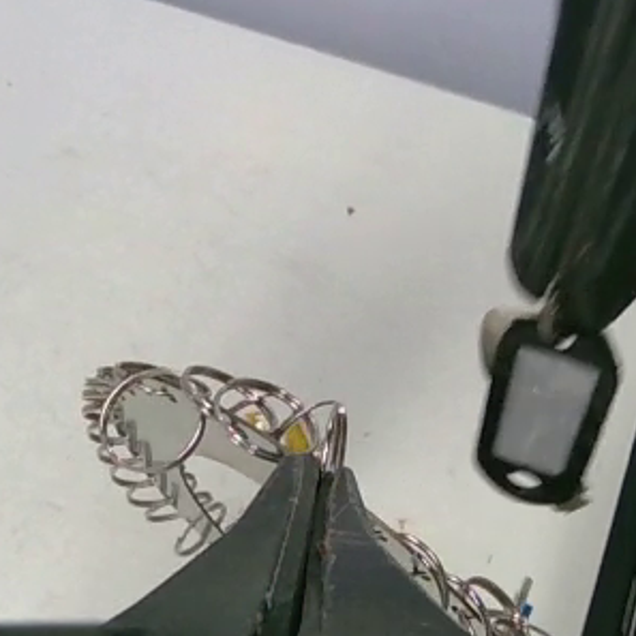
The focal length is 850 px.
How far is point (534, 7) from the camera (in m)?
0.714
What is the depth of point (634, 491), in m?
0.497
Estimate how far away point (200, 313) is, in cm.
55.0
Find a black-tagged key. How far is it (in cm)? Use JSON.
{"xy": [551, 395], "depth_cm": 14.2}
